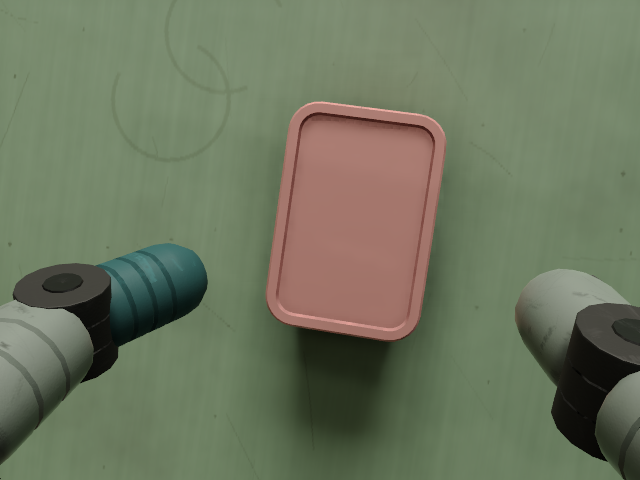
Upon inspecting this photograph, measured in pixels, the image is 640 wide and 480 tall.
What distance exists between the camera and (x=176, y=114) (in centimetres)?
33.1

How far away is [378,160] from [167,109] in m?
0.127

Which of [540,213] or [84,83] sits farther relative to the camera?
[84,83]

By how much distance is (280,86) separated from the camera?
324 millimetres

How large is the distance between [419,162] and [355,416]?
0.142 meters

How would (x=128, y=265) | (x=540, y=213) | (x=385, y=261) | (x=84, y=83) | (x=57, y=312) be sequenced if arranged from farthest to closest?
(x=84, y=83), (x=540, y=213), (x=385, y=261), (x=128, y=265), (x=57, y=312)

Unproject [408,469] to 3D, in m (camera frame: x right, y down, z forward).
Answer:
(0.047, 0.122, 0.326)

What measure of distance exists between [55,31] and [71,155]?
6.8 centimetres

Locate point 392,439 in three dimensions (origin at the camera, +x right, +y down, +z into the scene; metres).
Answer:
(0.039, 0.106, 0.326)

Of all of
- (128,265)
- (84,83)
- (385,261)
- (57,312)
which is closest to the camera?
(57,312)

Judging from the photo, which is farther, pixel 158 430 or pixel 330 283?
pixel 158 430

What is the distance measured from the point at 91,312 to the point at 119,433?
202 millimetres

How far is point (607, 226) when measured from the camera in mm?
310

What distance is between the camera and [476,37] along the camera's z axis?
0.313 m

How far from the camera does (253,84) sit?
1.069ft

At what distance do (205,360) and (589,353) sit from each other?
0.226 m

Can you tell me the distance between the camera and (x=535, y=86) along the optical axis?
311 millimetres

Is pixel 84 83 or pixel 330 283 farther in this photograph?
pixel 84 83

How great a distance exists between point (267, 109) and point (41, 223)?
0.466 ft

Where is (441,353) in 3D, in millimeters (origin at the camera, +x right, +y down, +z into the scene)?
(64, 60, 322)

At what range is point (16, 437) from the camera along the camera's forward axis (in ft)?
0.457

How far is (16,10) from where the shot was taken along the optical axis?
337 millimetres

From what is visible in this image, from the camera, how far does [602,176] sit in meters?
0.310
